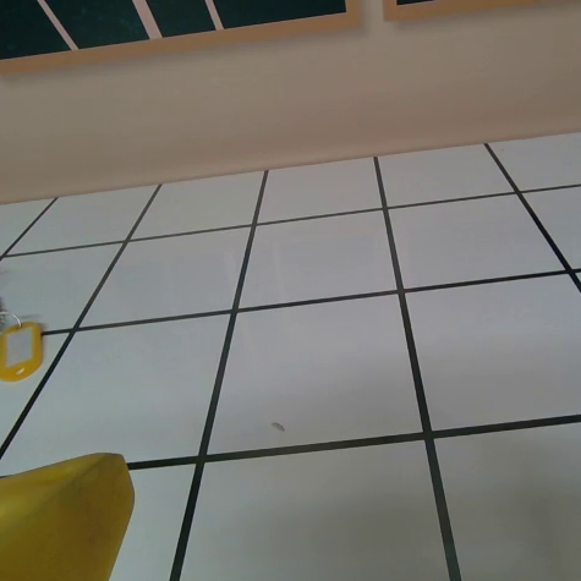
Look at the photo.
### Looking down the gripper's axis, how far ahead of the tips is the yellow tag?
16.9 cm

### how much to nudge the hand left or right for the yellow tag
left: 20.1 cm

